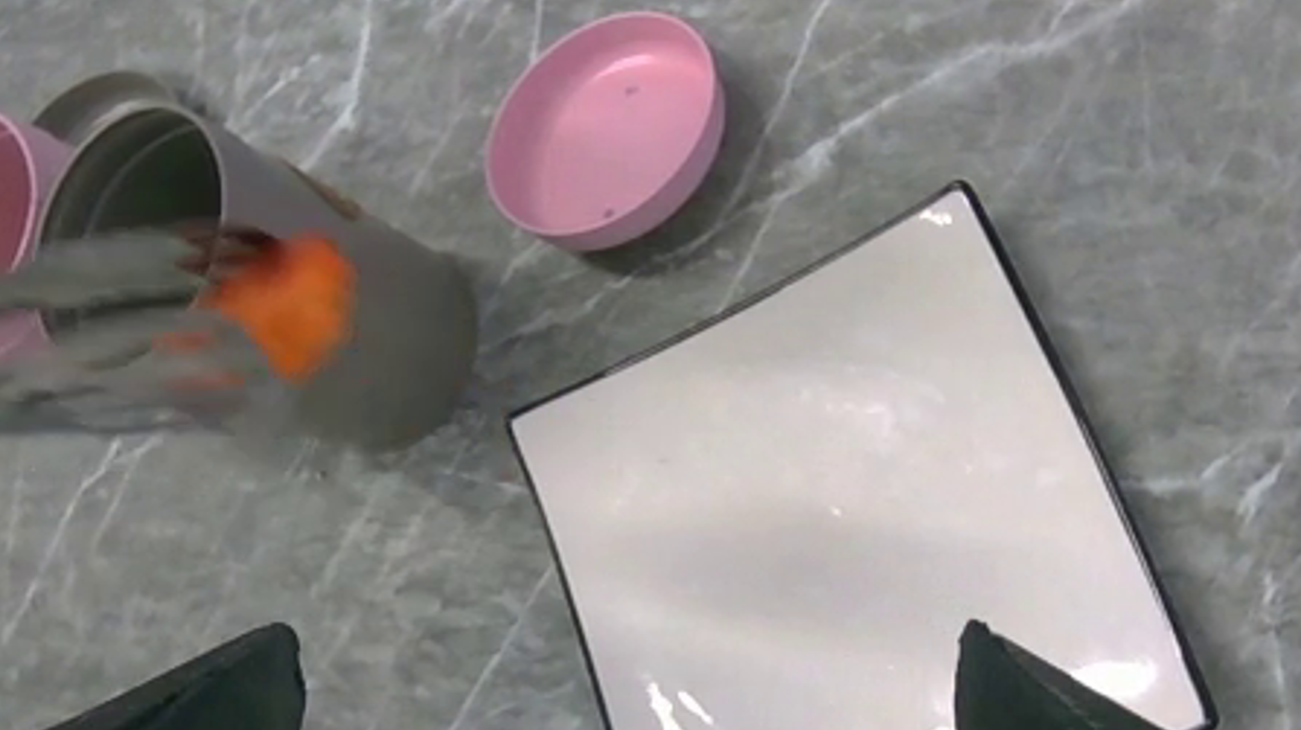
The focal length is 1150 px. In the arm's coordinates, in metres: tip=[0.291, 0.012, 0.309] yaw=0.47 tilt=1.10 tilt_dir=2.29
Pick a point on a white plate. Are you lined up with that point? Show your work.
White plate: at (851, 472)
Spot straight below the gripper: (1014, 687)
Offset right in the picture ≈ -0.055 m
Offset up in the picture ≈ 0.082 m
Picture right, in the arm's axes = (cos(yaw), sin(yaw)) = (cos(0.47), sin(0.47)) = (0.892, 0.453)
Picture up, in the arm's axes = (-sin(yaw), cos(yaw)) = (-0.453, 0.892)
Move = offset right × picture right + offset up × picture up = -0.055 × (0.892, 0.453) + 0.082 × (-0.453, 0.892) = (-0.086, 0.048) m
New position = tip + move = (0.291, 0.012) + (-0.086, 0.048) = (0.205, 0.060) m
Distance to move = √((-0.086)² + 0.048²) = 0.098 m
Lined up (within 0.02 m)? 0.098 ≥ 0.02, so no
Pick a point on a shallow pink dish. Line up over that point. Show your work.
Shallow pink dish: at (612, 126)
Spot straight below the gripper: (1014, 687)
Offset right in the picture ≈ -0.163 m
Offset up in the picture ≈ 0.251 m
Picture right, in the arm's axes = (cos(yaw), sin(yaw)) = (cos(0.47), sin(0.47)) = (0.892, 0.453)
Picture up, in the arm's axes = (-sin(yaw), cos(yaw)) = (-0.453, 0.892)
Move = offset right × picture right + offset up × picture up = -0.163 × (0.892, 0.453) + 0.251 × (-0.453, 0.892) = (-0.259, 0.150) m
New position = tip + move = (0.291, 0.012) + (-0.259, 0.150) = (0.032, 0.162) m
Distance to move = √((-0.259)² + 0.150²) = 0.299 m
Lined up before moving (within 0.02 m)? 0.299 ≥ 0.02, so no
